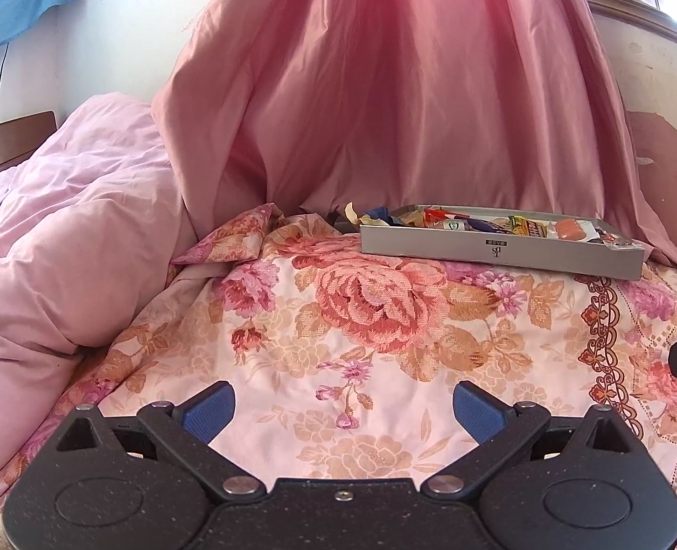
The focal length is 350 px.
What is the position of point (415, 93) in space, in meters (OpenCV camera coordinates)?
(0.132, -0.320, 0.543)

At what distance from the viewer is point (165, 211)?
41.6 centimetres

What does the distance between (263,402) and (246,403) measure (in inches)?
0.65

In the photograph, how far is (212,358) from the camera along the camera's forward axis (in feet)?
1.231

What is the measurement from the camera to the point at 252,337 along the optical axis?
0.387 meters

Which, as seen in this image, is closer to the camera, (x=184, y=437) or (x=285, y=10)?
(x=184, y=437)

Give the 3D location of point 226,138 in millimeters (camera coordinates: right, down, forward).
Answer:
(-160, -197, 457)

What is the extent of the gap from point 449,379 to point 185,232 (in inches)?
14.86

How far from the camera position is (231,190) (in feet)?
1.645

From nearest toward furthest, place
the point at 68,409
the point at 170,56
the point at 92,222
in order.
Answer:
the point at 68,409 → the point at 92,222 → the point at 170,56

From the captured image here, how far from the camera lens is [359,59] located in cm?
58.3

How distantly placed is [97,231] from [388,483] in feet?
1.375

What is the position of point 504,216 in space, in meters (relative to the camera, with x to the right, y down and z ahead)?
(0.287, -0.105, 0.554)

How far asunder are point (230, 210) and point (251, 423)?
0.328 metres

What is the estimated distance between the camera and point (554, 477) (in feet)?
0.173

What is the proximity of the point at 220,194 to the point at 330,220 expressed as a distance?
0.645 ft

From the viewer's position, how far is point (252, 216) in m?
0.481

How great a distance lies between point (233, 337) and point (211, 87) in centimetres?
34.8

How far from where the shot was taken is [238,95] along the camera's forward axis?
479 mm

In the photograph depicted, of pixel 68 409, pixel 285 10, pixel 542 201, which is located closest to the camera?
pixel 68 409

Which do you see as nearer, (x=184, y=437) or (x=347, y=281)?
(x=184, y=437)

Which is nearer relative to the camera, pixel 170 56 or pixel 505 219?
pixel 505 219

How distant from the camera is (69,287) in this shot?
30.2 cm
